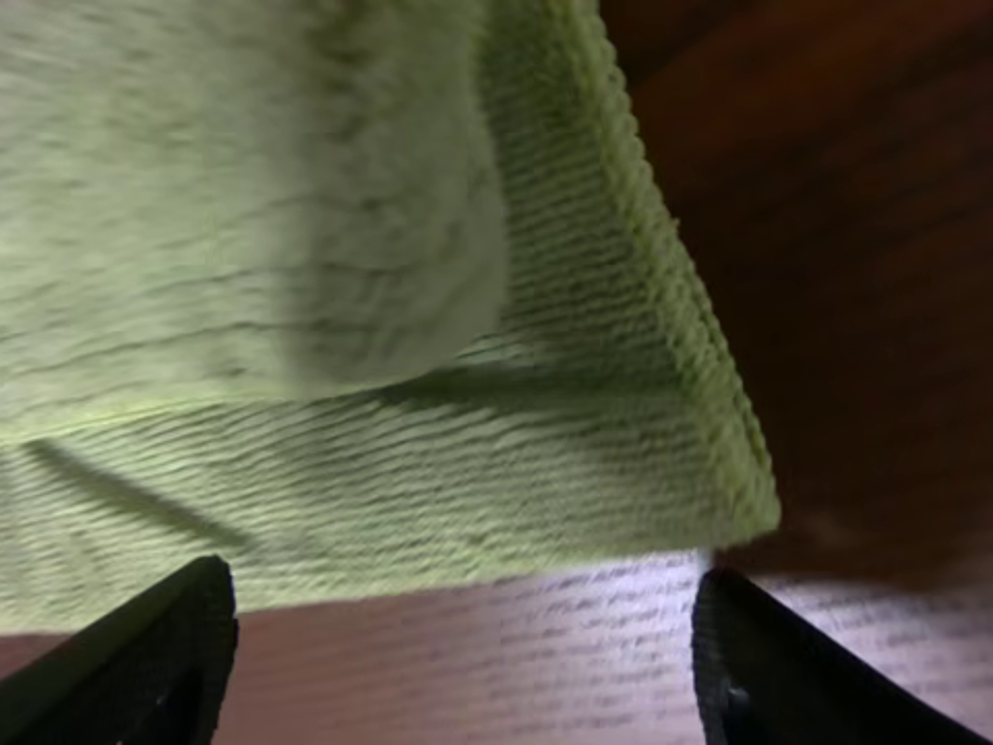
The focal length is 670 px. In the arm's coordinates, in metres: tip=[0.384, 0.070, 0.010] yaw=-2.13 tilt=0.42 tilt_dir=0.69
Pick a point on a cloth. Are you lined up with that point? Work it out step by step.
Cloth: at (129, 416)
Spot straight below the gripper: (495, 564)
Error right in the image: about -0.076 m
Error up in the image: about 0.012 m
Image right, in the arm's axes = (cos(yaw), sin(yaw)) = (cos(-2.13), sin(-2.13)) = (-0.531, -0.848)
Image up, in the arm's axes = (-sin(yaw), cos(yaw)) = (0.848, -0.531)
Move = error right * image right + error up * image up = -0.076 * (-0.531, -0.848) + 0.012 * (0.848, -0.531) = (0.051, 0.058) m
Goal = tip + move = (0.384, 0.070) + (0.051, 0.058) = (0.435, 0.128) m
Distance to move = sqrt(0.051^2 + 0.058^2) = 0.077 m
Lined up (within 0.02 m)? 0.077 >= 0.02, so no
